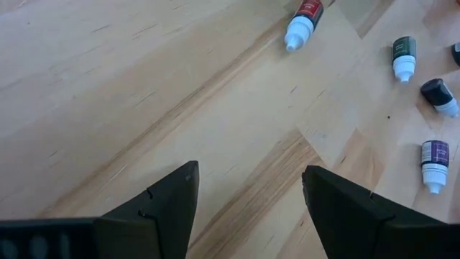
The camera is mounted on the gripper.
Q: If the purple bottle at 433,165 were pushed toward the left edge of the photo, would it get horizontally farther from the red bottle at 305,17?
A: No.
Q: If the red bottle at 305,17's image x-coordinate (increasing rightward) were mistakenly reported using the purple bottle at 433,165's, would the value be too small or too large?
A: Too large.
